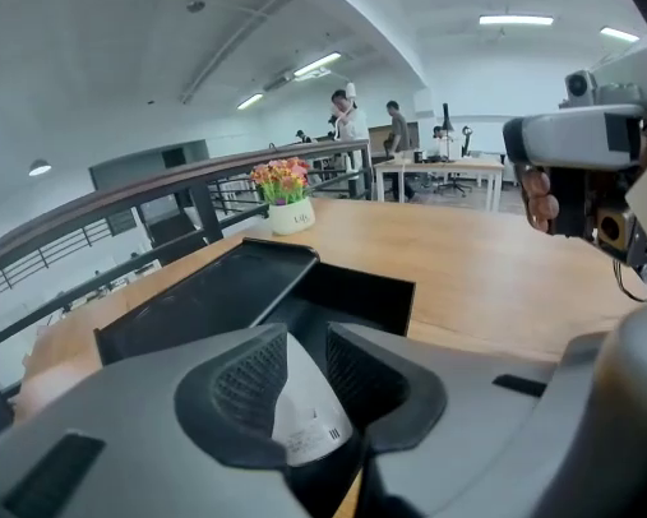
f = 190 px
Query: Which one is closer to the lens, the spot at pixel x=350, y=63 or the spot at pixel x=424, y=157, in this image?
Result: the spot at pixel x=424, y=157
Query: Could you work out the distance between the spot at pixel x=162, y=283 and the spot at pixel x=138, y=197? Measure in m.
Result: 0.28 m
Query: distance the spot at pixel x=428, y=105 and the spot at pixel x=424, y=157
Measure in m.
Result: 3.60 m
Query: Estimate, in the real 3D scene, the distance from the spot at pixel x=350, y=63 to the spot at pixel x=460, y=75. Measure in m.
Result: 2.92 m
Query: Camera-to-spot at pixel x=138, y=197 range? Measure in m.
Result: 0.40 m
